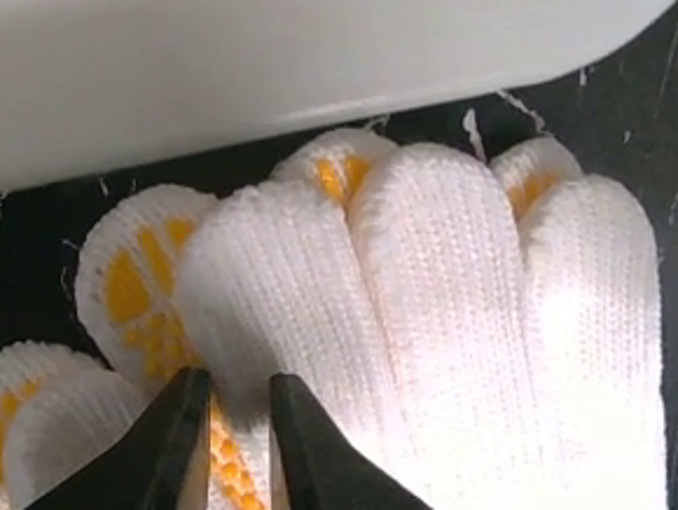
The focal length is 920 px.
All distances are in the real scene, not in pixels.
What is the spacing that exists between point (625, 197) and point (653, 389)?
0.132 ft

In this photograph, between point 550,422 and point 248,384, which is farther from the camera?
point 550,422

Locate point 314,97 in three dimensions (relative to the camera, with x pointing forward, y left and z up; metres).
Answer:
(0.057, 0.002, 0.010)

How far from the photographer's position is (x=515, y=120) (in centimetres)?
16.9

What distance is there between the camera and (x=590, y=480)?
0.588ft

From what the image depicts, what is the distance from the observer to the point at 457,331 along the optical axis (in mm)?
156

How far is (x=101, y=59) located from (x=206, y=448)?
94 millimetres

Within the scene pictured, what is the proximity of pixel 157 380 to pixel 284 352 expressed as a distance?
2.0cm

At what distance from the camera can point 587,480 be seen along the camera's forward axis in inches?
7.04

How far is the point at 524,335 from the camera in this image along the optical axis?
16.3 cm

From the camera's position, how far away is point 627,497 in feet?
0.612

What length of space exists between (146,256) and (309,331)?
0.028 metres

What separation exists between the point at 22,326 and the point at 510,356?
0.083 metres

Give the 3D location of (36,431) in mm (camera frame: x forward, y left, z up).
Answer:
(133, 45, -27)

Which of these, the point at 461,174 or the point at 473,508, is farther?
the point at 473,508

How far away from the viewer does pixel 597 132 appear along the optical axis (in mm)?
178

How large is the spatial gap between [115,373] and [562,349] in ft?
0.258

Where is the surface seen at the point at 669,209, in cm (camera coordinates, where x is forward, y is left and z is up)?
(19.3, -6.6, 0.9)

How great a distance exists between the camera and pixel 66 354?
0.141 metres

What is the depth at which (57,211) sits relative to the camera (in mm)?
135

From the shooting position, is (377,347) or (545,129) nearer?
(377,347)
